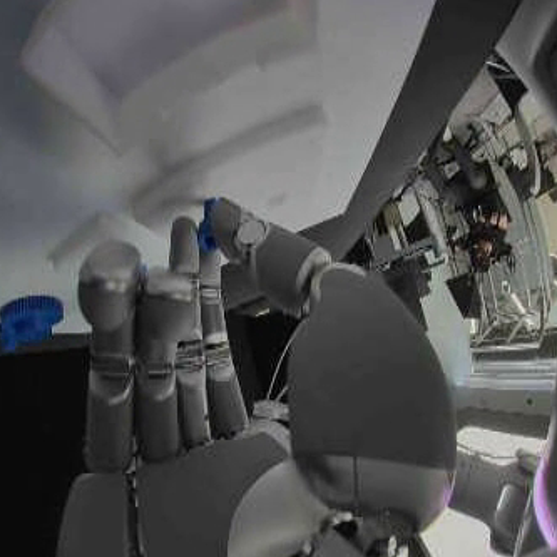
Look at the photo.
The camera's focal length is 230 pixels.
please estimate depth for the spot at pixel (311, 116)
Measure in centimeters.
11.0 cm.
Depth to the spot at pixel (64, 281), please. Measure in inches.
5.0 in.
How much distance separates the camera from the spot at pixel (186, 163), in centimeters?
10.3 cm.
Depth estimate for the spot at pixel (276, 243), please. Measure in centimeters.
8.7 cm.
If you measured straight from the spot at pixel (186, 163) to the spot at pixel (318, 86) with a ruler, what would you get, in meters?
0.072 m.
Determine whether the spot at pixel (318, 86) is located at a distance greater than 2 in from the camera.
Yes.
